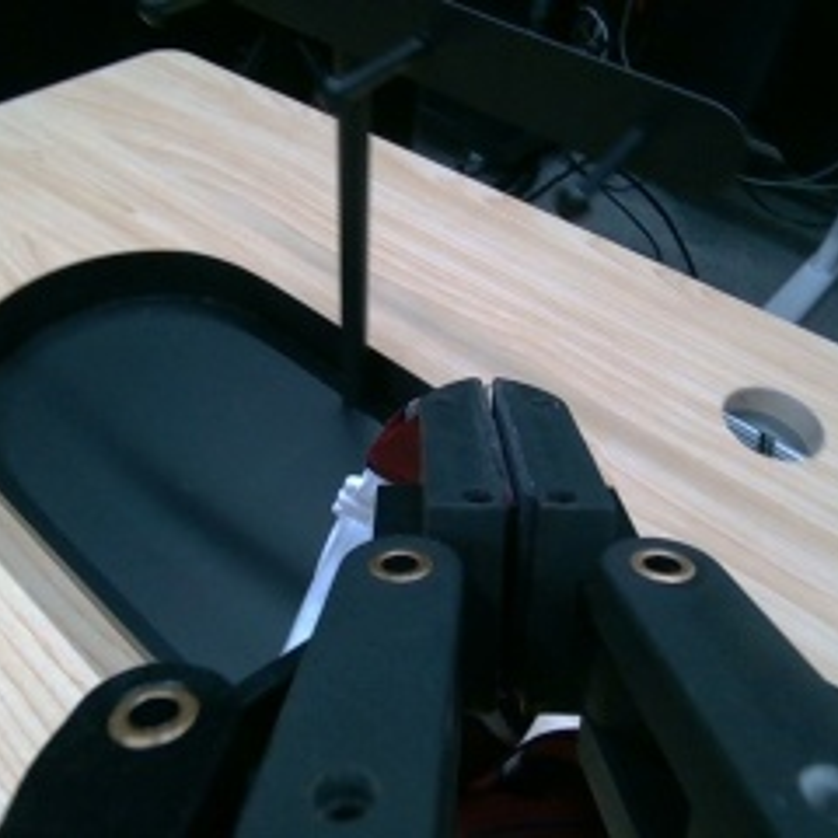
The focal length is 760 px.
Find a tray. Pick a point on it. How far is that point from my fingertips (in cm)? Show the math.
Where the fingertips would meet: pixel (484, 462), depth ≈ 11.2 cm
Tray: pixel (123, 420), depth ≈ 34.6 cm
Forward = object depth - fingertip depth = 34.6 - 11.2 = 23.4 cm
Right of the fingertips ≈ -14.6 cm
Down from the fingertips ≈ -0.5 cm
Total distance = √(forward² + right² + down²) = √(23.4² + (-14.6)² + (-0.5)²) = 27.6 cm
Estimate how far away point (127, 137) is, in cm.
52.5
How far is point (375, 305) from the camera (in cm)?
41.8
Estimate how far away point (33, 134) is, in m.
0.52
